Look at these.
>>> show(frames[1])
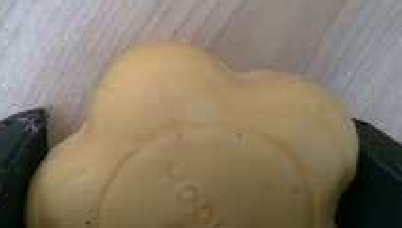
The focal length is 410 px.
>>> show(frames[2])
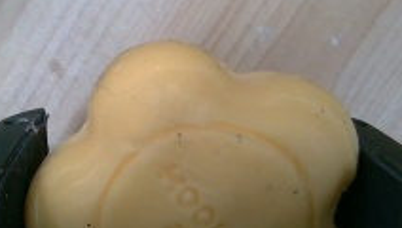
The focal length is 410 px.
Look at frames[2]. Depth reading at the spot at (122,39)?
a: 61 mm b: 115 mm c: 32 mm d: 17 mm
b
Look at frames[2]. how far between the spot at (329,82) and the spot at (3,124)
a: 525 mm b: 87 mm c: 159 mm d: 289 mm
b
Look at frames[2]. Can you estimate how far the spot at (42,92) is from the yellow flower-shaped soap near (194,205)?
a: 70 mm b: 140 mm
a
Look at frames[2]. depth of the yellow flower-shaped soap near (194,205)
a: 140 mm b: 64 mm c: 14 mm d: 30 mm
b
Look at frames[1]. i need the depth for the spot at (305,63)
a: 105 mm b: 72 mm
a
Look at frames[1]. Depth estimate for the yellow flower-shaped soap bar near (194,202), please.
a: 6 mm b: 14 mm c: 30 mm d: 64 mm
d
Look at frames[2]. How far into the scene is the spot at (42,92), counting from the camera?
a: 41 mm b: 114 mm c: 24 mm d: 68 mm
b
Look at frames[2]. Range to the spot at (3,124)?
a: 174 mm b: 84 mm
b
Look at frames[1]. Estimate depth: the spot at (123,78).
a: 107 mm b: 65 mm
b
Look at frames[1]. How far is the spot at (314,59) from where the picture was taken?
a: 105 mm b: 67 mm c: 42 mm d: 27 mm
a
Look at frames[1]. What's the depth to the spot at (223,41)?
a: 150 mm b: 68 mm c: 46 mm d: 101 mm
d
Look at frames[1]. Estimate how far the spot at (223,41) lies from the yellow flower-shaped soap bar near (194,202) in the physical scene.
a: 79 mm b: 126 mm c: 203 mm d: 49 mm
d
